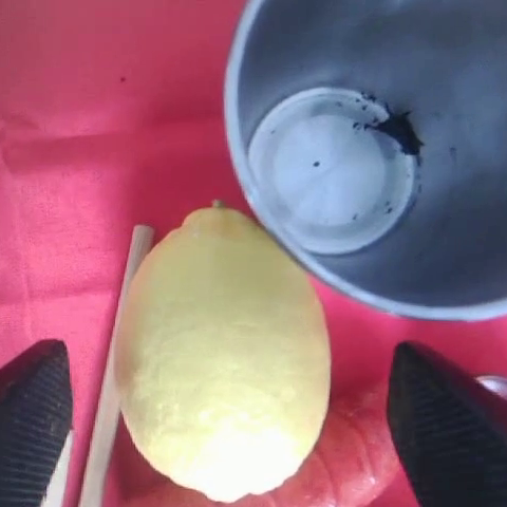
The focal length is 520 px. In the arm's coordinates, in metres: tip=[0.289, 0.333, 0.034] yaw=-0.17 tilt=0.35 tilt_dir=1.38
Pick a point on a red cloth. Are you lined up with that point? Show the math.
Red cloth: pixel (57, 124)
Going straight down, the gripper lands at: (235, 379)
Offset right in the image ≈ -0.055 m
Offset up in the image ≈ 0.067 m
Image right, in the arm's axes = (cos(yaw), sin(yaw)) = (cos(-0.17), sin(-0.17)) = (0.986, -0.169)
Image up, in the arm's axes = (-sin(yaw), cos(yaw)) = (0.169, 0.986)
Move = offset right × image right + offset up × image up = -0.055 × (0.986, -0.169) + 0.067 × (0.169, 0.986) = (-0.043, 0.075) m
Goal = tip + move = (0.289, 0.333) + (-0.043, 0.075) = (0.246, 0.408) m
Length of the move = √((-0.043)² + 0.075²) = 0.086 m
Lined up (within 0.02 m)? 0.086 ≥ 0.02, so no
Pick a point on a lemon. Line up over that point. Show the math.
Lemon: pixel (224, 358)
Going straight down, the gripper lands at: (235, 379)
Offset right in the image ≈ -0.002 m
Offset up in the image ≈ 0.007 m
Image right, in the arm's axes = (cos(yaw), sin(yaw)) = (cos(-0.17), sin(-0.17)) = (0.986, -0.169)
Image up, in the arm's axes = (-sin(yaw), cos(yaw)) = (0.169, 0.986)
Move = offset right × image right + offset up × image up = -0.002 × (0.986, -0.169) + 0.007 × (0.169, 0.986) = (-0.001, 0.007) m
Goal = tip + move = (0.289, 0.333) + (-0.001, 0.007) = (0.288, 0.340) m
Length of the move = √((-0.001)² + 0.007²) = 0.007 m
Lined up before the move (within 0.02 m)? 0.007 < 0.02, so yes
